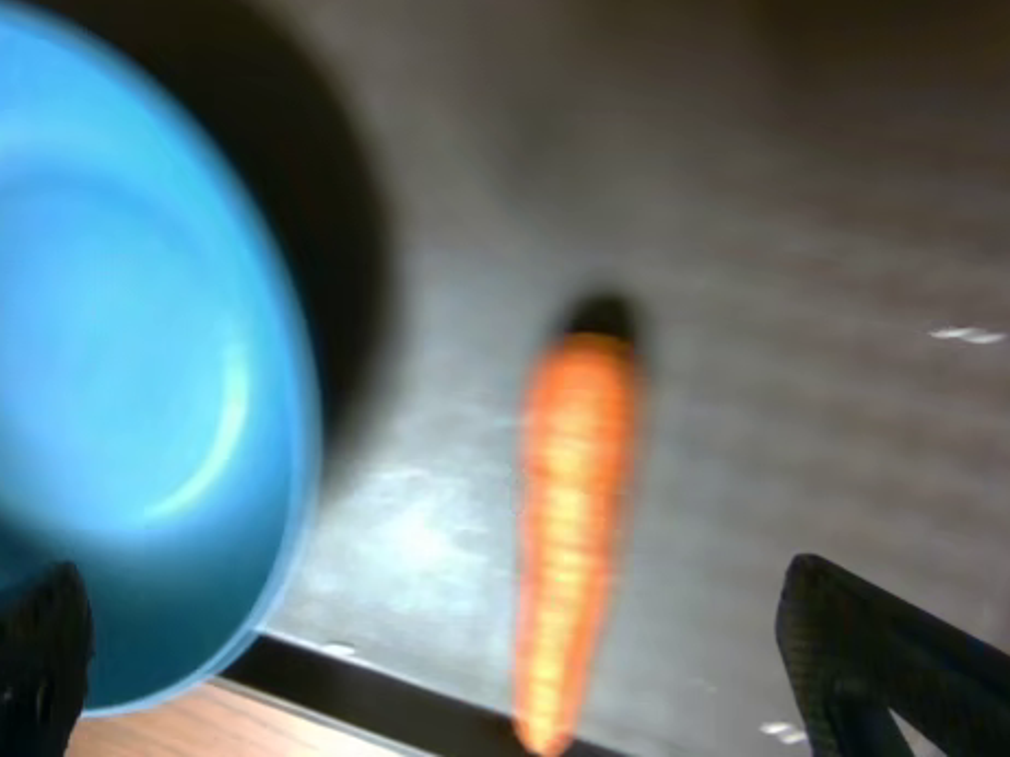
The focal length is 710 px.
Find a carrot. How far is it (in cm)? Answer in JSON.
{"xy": [582, 405], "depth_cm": 18.0}
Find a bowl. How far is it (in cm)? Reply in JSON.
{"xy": [22, 381], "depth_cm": 24.4}
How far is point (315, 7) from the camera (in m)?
0.20
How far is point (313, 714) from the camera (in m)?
0.25
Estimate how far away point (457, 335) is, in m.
0.21
